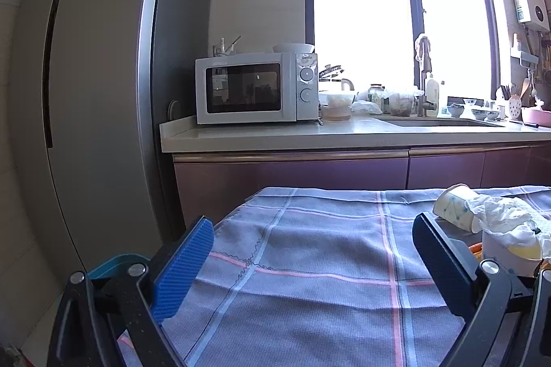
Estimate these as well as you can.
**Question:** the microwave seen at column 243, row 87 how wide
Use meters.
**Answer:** ~0.241 meters.

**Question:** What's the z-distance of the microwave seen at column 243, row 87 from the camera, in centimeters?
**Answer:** ~83.5 centimeters.

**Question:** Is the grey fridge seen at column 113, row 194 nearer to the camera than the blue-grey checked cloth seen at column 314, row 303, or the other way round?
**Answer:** The blue-grey checked cloth.

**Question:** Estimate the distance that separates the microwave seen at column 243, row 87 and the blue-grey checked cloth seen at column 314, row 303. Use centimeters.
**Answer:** ~76.6 centimeters.

